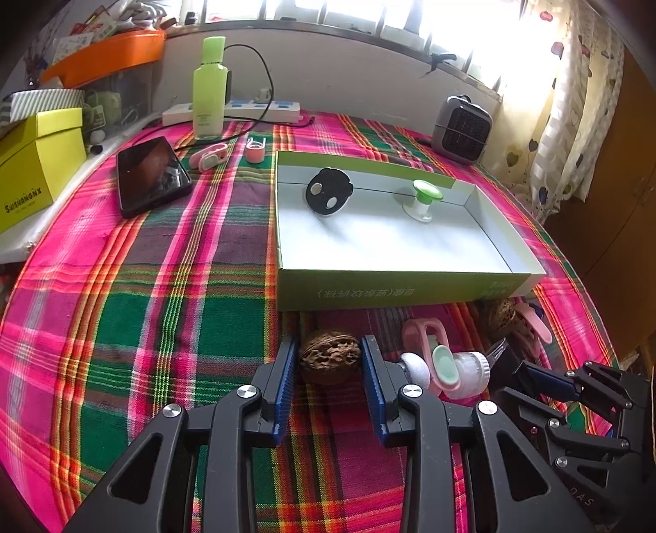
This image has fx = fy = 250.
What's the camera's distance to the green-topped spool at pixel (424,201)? 0.221 metres
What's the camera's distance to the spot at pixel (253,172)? 0.231 metres
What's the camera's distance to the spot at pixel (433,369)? 0.116 metres
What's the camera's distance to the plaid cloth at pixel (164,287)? 0.136 metres
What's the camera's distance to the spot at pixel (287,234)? 0.183 metres
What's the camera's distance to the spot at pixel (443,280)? 0.142 metres
